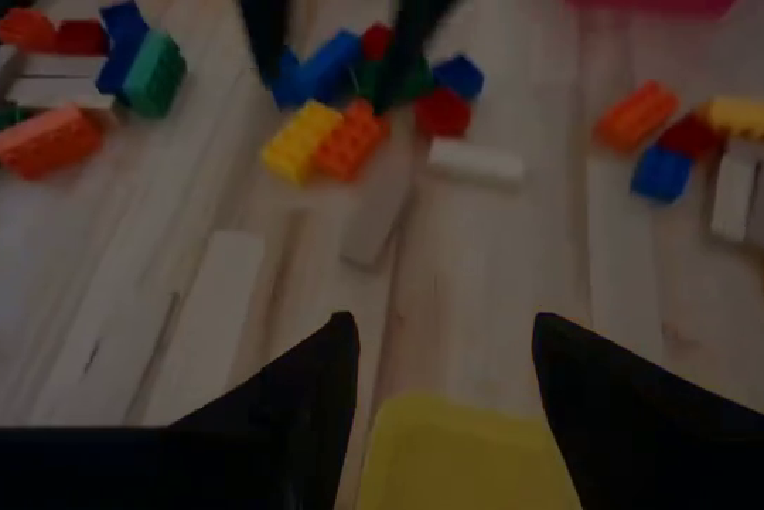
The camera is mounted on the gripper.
**How long is the orange block at (634, 119) physically? [mm] A rough figure will do.**
69 mm.

**I'm about to grab the red block at (442, 108). How wide is it? [mm] A rough figure will do.**
43 mm.

**From this photo, how wide is the orange block at (634, 119)? [mm] A rough figure will do.**
35 mm.

**Find the distance between the red block at (442, 108) and the camera. [mm] A rough figure will do.**
357 mm.

**Distance, the red block at (442, 108) to the orange block at (634, 119)? [mm] A rough figure will do.**
152 mm.

